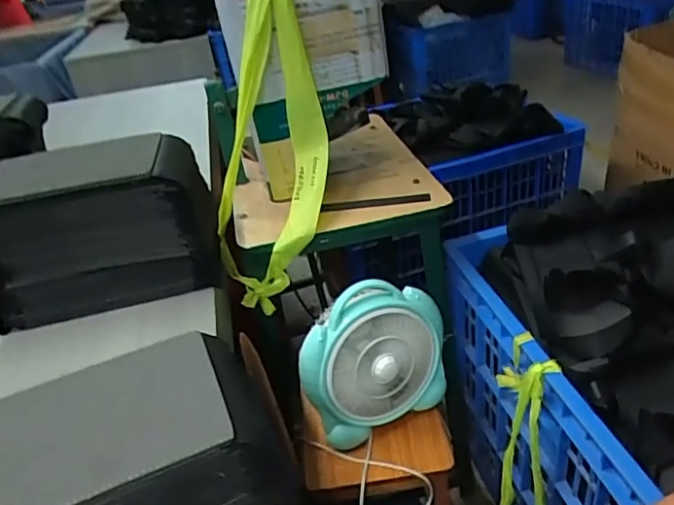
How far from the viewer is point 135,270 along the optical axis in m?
0.72

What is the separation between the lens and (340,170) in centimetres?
100.3

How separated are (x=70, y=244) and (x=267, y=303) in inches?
11.94

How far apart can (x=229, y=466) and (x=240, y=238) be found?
452 mm

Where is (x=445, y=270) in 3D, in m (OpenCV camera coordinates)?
(0.208, 0.034, 1.057)

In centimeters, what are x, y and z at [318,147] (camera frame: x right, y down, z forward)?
(-2.8, -16.0, 84.8)

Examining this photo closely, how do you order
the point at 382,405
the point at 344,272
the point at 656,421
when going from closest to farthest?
1. the point at 656,421
2. the point at 382,405
3. the point at 344,272

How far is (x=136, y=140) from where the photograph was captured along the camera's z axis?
2.479 feet

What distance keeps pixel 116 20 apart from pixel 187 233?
2.30 metres

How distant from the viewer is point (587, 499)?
0.73 meters

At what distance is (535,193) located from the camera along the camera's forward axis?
172.6 cm

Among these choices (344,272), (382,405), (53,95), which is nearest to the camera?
(382,405)

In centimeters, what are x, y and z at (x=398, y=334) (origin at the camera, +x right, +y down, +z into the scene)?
(9.2, 12.2, 82.7)

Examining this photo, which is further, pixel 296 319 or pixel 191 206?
pixel 296 319

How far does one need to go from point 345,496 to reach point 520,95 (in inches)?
62.34

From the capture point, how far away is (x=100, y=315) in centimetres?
73.3

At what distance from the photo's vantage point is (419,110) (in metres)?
1.84

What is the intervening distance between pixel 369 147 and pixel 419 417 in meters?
0.50

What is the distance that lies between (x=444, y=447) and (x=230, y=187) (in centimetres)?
52.3

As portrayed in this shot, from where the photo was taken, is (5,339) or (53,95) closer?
(5,339)

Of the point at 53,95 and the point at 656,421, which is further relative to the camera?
the point at 53,95

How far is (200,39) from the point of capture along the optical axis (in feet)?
7.04

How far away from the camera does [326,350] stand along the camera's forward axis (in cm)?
80.5
